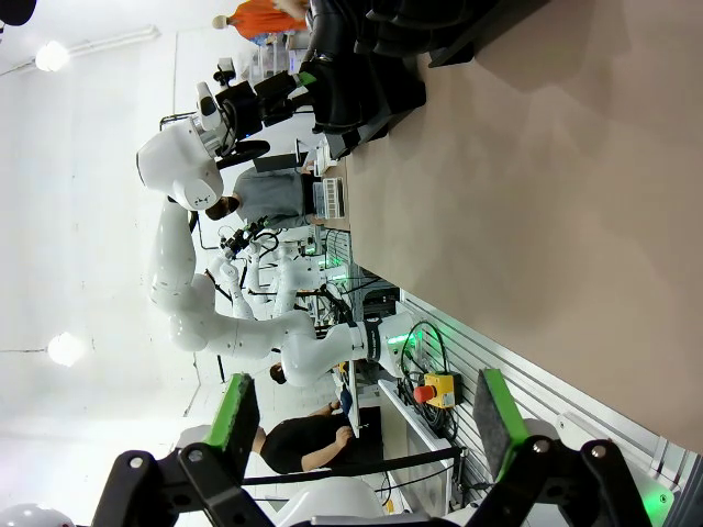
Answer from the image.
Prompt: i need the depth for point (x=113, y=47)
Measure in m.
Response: roughly 4.018 meters

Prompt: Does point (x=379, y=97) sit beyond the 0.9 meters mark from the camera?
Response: no

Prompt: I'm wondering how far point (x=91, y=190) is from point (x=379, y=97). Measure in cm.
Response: roughly 481.7 centimeters

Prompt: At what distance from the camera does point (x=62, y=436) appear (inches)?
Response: roughly 139.9 inches

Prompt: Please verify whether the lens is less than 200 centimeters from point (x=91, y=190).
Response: no

